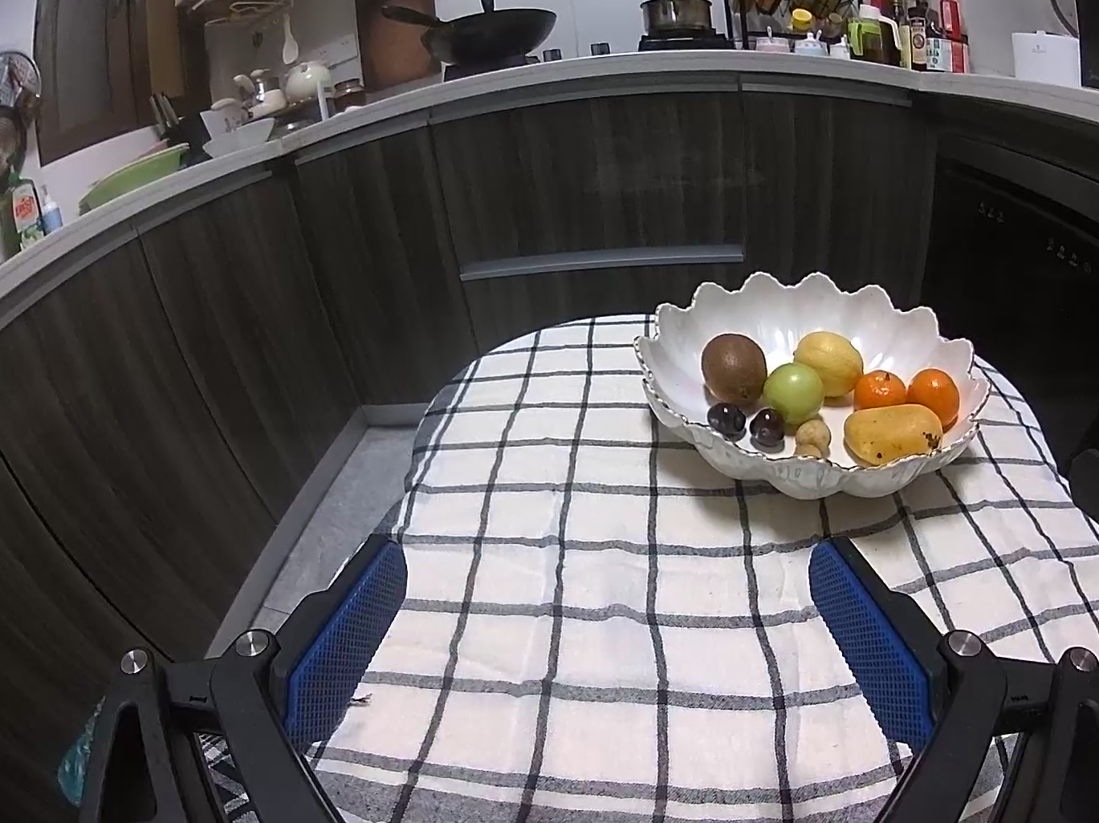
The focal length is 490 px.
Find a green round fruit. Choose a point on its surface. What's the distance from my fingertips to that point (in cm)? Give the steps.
Where the fingertips would meet: pixel (607, 528), depth ≈ 13.1 cm
Green round fruit: pixel (792, 395), depth ≈ 35.0 cm
Forward = object depth - fingertip depth = 35.0 - 13.1 = 21.9 cm
Right of the fingertips ≈ 13.8 cm
Down from the fingertips ≈ -3.9 cm
Straight-line distance = √(forward² + right² + down²) = √(21.9² + 13.8² + (-3.9)²) = 26.2 cm
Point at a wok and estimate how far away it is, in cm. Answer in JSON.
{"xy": [486, 28], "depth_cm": 81.8}
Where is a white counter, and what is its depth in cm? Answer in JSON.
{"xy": [534, 76], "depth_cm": 73.1}
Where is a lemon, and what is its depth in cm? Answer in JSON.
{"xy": [828, 362], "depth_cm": 36.9}
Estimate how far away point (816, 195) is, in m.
0.84
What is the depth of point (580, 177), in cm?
86.3
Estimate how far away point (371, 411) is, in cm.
122.3
